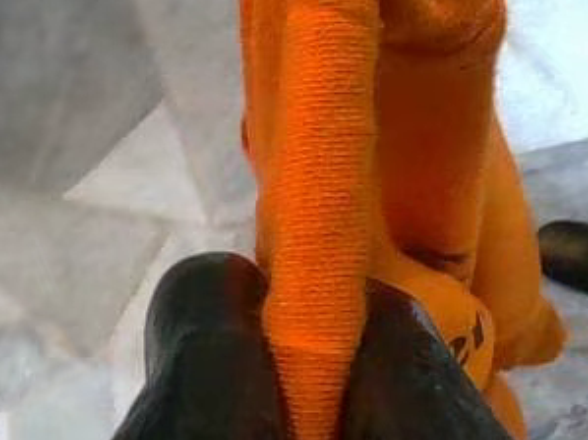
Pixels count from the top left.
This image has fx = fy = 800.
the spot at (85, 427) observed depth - 83.6 centimetres
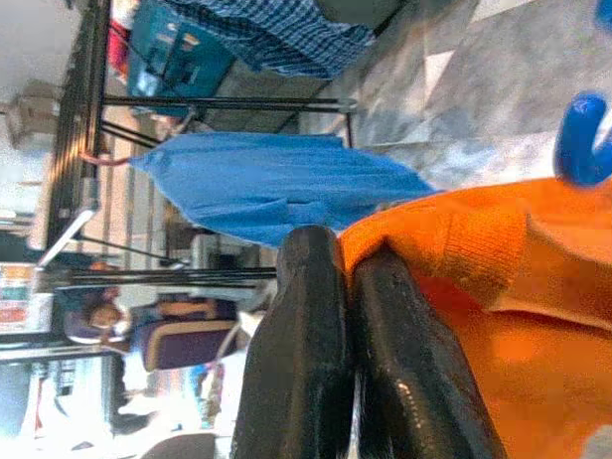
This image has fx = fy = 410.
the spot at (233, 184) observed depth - 63.9 centimetres
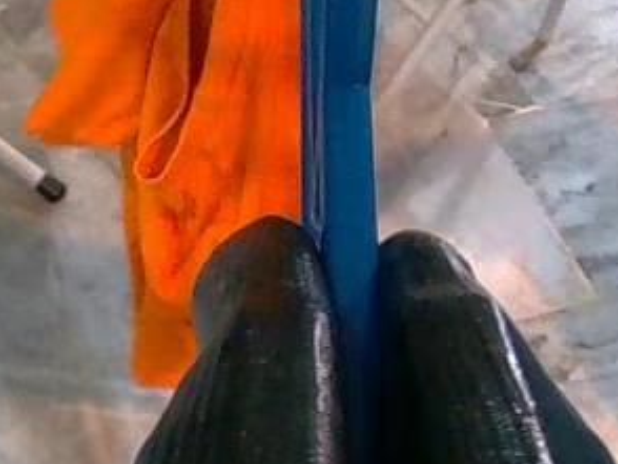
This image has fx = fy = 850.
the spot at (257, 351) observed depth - 6.9 centimetres
